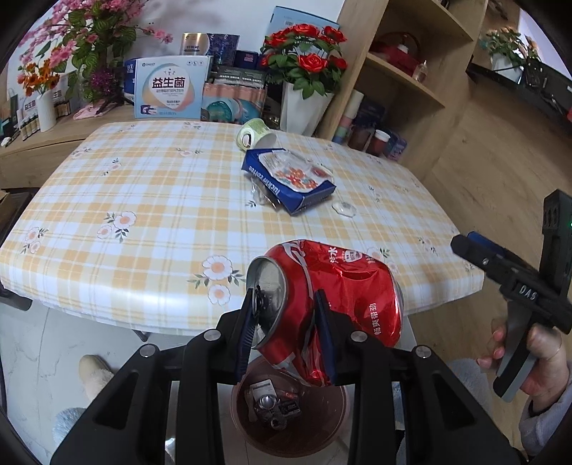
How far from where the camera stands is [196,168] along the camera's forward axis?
402mm

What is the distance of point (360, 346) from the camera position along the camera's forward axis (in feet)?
0.22

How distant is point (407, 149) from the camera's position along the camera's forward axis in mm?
823

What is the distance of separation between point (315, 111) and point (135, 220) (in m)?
0.62

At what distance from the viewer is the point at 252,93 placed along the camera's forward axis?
55.2 cm

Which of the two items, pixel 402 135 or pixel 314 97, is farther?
pixel 402 135

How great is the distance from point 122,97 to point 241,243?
38.44 inches

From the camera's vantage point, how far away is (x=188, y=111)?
24.36 inches

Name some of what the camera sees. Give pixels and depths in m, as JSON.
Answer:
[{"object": "crushed red soda can", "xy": [343, 286], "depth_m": 0.136}, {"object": "brown bin", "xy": [333, 422], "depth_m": 0.360}]

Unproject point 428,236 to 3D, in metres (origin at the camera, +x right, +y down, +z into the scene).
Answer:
(0.371, -0.004, 0.479)

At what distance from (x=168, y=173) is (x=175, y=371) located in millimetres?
398

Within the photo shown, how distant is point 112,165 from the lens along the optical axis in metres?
0.34

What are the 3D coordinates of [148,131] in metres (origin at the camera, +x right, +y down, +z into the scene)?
(-0.374, -0.294, 0.471)

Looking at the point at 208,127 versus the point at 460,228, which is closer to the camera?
the point at 208,127

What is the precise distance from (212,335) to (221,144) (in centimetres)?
51.2

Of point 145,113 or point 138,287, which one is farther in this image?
point 145,113

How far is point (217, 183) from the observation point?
0.39 meters

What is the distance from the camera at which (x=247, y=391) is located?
1.750 ft
